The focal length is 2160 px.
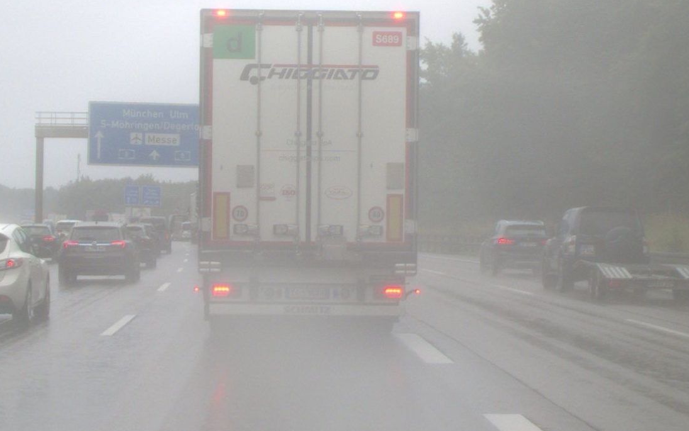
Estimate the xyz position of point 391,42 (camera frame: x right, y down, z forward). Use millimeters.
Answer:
(549, -2015, 25336)

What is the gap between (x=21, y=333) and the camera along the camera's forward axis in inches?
1163

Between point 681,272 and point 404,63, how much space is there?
15.9m

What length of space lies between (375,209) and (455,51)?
205 centimetres

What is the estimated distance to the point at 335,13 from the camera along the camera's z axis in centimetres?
2528

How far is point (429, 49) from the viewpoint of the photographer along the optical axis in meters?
25.3

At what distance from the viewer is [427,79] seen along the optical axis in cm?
2537

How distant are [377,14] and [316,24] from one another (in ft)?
2.43

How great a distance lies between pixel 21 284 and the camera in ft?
97.2

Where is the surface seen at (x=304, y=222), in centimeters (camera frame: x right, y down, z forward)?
(-47, 8, 2530)

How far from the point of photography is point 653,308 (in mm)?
39696

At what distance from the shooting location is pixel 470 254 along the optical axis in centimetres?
2527

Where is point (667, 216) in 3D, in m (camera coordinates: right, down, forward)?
(5.95, 0.02, 39.79)

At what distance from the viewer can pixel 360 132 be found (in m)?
25.3

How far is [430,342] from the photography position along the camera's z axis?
25.3 meters
